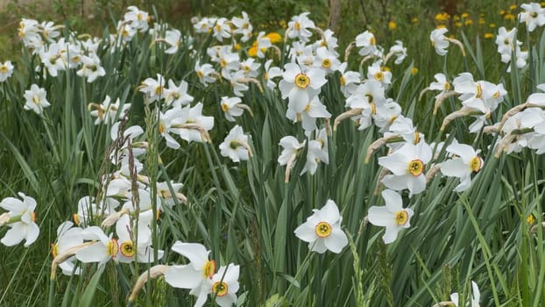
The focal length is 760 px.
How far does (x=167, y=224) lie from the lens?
2.09 meters

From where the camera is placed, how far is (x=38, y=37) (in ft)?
13.5

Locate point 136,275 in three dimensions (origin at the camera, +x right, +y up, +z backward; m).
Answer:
(-0.24, -0.22, -1.34)

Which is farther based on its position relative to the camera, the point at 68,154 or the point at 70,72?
the point at 70,72

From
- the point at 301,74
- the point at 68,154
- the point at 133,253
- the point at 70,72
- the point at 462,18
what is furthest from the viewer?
the point at 462,18

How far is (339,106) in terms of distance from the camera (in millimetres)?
3021

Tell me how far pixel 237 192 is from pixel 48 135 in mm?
1303

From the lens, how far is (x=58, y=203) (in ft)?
8.59

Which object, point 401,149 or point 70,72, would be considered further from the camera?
point 70,72

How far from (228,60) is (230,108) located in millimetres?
859

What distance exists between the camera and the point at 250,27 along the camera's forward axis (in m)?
4.46

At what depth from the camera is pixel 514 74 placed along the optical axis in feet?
9.53

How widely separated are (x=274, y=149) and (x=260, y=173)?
59cm

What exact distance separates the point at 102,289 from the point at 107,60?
2294mm

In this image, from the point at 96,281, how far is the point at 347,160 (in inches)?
38.0

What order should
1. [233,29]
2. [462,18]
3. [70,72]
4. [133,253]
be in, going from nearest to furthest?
[133,253], [70,72], [233,29], [462,18]

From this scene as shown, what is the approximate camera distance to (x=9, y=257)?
2.38 metres

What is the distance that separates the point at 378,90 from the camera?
2.32 metres

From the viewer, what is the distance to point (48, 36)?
13.6 ft

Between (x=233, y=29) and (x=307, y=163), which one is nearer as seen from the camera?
(x=307, y=163)

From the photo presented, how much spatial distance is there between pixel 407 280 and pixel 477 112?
49 cm

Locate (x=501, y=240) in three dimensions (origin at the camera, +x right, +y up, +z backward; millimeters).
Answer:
(620, -236, -2053)

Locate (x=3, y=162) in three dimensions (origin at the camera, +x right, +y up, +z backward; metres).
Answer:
(-1.21, -0.04, -3.40)
